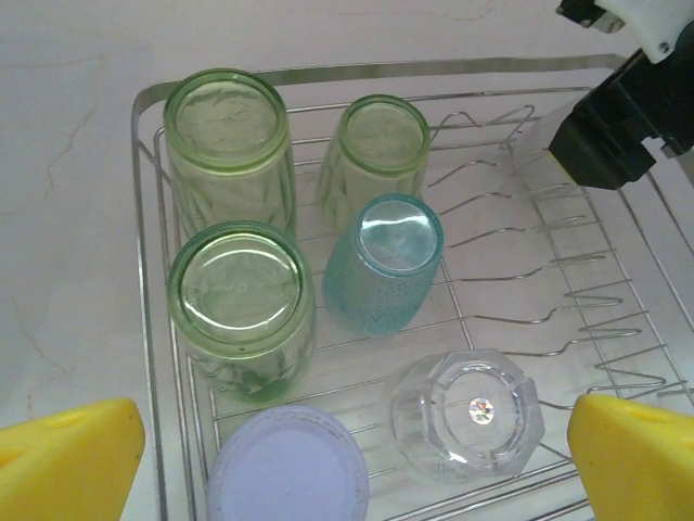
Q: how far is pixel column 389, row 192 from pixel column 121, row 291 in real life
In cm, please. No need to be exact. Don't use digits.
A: twenty-two centimetres
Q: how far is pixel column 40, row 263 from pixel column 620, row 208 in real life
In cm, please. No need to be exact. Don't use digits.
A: fifty-four centimetres
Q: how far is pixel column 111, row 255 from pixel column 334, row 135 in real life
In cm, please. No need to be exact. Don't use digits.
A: twenty centimetres
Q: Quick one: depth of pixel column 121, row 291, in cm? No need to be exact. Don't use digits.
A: thirty-three centimetres
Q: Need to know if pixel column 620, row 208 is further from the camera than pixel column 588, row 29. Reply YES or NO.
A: NO
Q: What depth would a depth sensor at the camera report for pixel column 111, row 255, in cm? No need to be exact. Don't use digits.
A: thirty-four centimetres
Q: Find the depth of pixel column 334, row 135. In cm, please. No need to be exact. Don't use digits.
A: twenty-nine centimetres
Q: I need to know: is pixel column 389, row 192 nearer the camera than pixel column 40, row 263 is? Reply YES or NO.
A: YES
